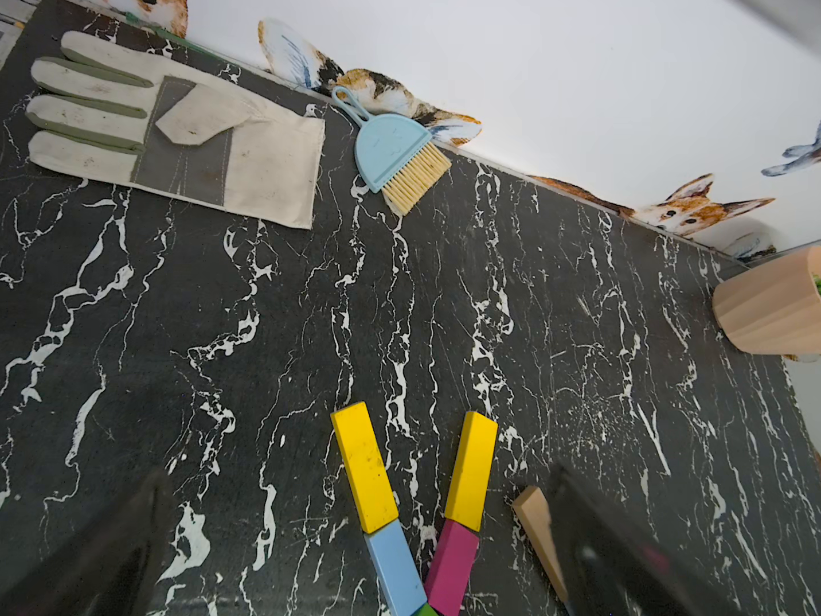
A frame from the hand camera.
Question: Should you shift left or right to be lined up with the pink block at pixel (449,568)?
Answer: Right, as far as I can tell.

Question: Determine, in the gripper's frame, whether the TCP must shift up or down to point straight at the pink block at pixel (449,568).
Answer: It's down in the gripper's frame.

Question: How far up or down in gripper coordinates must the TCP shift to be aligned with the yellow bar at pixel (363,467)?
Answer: Move 191 millimetres down.

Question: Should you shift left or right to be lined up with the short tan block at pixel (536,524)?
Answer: Right, as far as I can tell.

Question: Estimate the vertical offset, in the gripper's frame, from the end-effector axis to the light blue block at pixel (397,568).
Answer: It's 242 millimetres down in the gripper's frame.

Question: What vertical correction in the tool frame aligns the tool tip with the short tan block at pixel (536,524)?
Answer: Shift 269 millimetres down.

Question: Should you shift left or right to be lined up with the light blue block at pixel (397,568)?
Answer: Right, as far as I can tell.

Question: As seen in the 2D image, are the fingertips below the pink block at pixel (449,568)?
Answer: No.

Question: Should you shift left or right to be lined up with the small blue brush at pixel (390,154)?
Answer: Right, as far as I can tell.

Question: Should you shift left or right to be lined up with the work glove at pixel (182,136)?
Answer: Left, as far as I can tell.

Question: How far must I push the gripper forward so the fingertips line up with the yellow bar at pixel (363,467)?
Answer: 151 millimetres along the approach axis.

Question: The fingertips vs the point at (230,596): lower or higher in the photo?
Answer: In the photo, the fingertips appear higher than the point at (230,596).

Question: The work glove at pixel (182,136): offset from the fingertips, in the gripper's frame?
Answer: You'd move 167 millimetres left, 30 millimetres up and 309 millimetres forward.

